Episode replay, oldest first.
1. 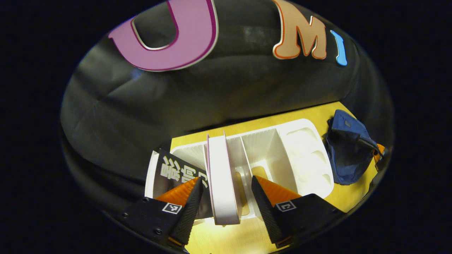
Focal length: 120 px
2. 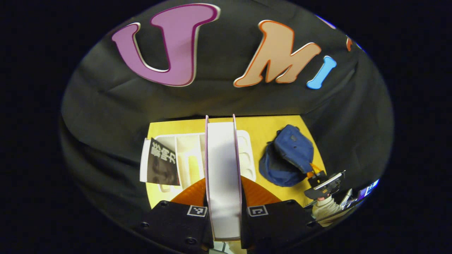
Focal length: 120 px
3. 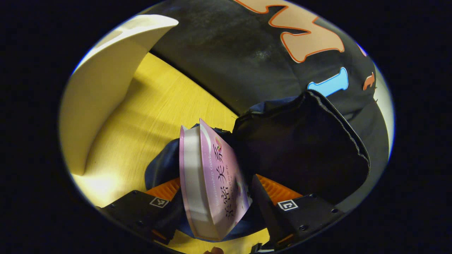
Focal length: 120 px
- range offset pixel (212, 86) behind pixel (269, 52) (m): 0.147
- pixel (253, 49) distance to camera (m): 0.235
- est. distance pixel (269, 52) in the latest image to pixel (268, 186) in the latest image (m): 0.360
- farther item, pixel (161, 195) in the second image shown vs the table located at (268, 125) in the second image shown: table located at (268, 125) in the second image shown
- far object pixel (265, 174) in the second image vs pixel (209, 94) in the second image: pixel (265, 174) in the second image
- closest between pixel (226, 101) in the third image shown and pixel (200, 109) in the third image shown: pixel (200, 109) in the third image shown
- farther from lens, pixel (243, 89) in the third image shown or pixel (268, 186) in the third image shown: pixel (243, 89) in the third image shown
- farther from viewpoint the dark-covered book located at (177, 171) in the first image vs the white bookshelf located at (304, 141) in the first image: white bookshelf
